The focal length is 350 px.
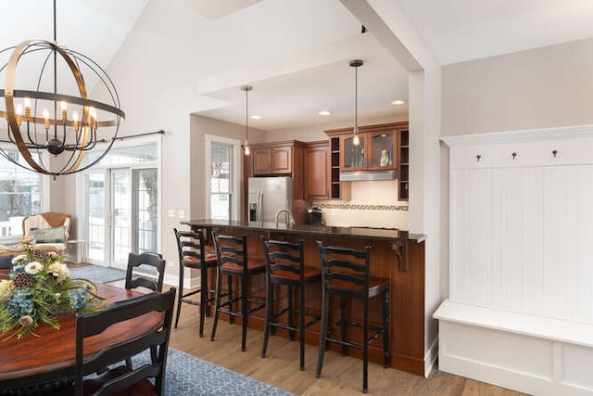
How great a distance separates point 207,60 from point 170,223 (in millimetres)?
2555

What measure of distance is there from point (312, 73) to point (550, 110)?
2125 millimetres

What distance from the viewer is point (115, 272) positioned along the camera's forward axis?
6.57 m

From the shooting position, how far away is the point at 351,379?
2.76m

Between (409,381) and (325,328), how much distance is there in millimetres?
757

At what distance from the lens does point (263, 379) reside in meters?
2.77

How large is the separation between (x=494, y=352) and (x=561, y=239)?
1.06 metres

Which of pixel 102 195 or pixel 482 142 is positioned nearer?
pixel 482 142

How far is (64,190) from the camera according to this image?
7734mm

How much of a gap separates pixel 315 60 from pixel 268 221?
305cm

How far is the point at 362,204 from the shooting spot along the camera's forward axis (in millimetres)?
5875

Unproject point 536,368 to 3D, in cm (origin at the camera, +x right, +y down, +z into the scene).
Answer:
(175, 124, 257)

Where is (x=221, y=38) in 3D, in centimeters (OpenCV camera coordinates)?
(-104, -221, 491)

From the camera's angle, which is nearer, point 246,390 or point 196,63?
point 246,390

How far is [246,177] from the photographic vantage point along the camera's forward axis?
632cm

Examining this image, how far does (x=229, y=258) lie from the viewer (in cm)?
339

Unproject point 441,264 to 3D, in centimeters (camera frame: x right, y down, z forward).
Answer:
(137, 63, 335)

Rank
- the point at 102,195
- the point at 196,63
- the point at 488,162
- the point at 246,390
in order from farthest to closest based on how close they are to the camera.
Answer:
1. the point at 102,195
2. the point at 196,63
3. the point at 488,162
4. the point at 246,390

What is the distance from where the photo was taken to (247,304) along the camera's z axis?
11.9 feet

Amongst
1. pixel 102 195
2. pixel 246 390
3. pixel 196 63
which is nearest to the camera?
pixel 246 390

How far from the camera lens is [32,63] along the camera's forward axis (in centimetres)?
619

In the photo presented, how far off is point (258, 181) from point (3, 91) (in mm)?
4068
